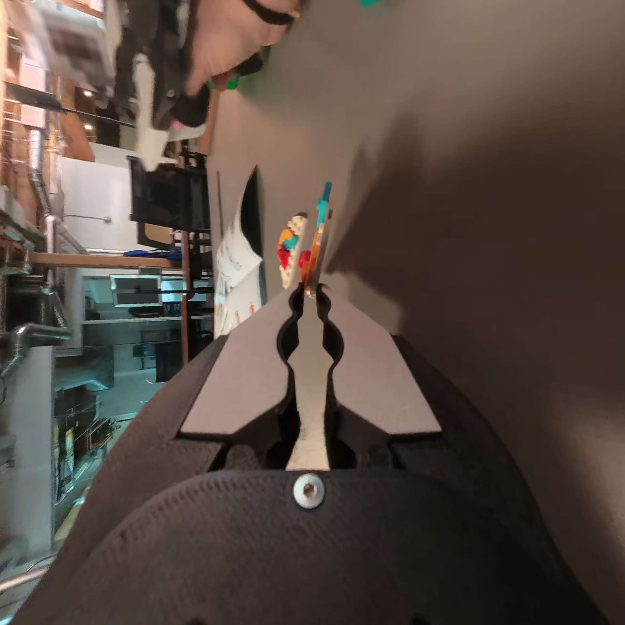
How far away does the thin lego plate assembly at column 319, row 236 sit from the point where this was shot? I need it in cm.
14
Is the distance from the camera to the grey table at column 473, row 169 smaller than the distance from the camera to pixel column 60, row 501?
Yes
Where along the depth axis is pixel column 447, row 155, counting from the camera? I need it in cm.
10
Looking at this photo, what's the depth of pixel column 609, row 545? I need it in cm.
6
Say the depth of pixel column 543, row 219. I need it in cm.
7
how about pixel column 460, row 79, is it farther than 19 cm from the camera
No
